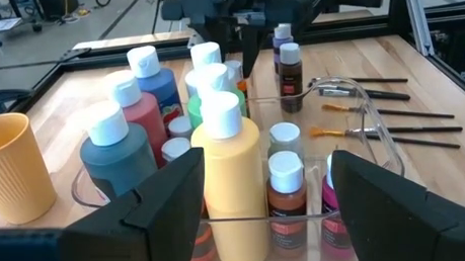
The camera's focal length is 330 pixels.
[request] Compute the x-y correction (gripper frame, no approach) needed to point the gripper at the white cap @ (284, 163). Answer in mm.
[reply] 25 millimetres right; 75 millimetres down
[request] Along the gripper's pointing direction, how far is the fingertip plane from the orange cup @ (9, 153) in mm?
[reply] 188 millimetres
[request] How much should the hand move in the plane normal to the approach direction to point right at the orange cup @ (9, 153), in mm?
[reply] 237 millimetres left; 99 millimetres down
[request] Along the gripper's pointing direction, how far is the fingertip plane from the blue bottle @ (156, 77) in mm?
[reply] 211 millimetres
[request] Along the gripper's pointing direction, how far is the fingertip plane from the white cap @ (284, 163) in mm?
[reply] 129 millimetres
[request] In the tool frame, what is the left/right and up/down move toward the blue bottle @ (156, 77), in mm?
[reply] 91 millimetres left; 28 millimetres down
